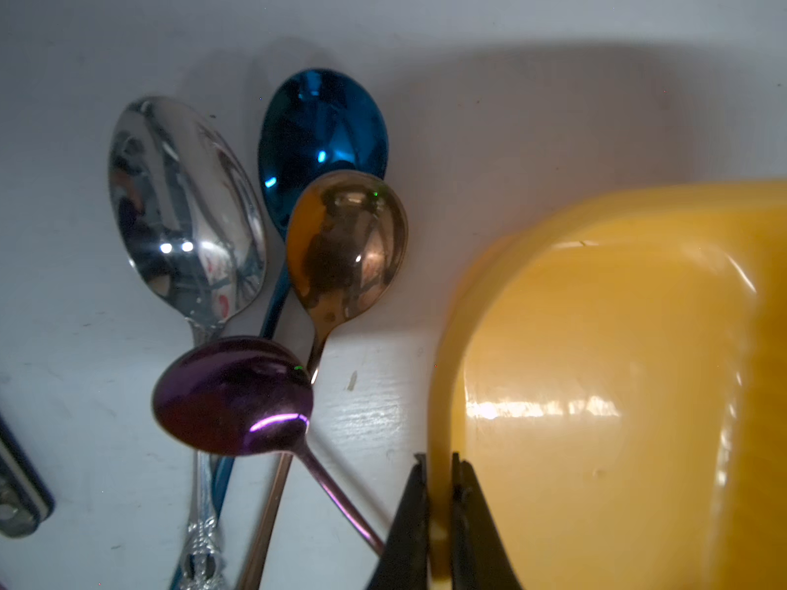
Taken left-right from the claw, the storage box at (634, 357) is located 8.7 cm right.
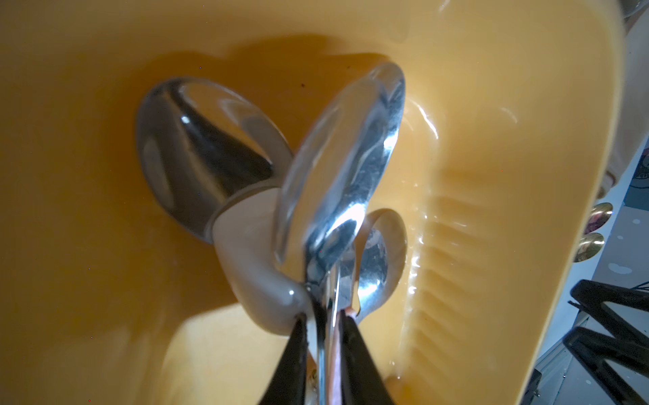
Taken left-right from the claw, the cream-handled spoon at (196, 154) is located 4.1 cm left.
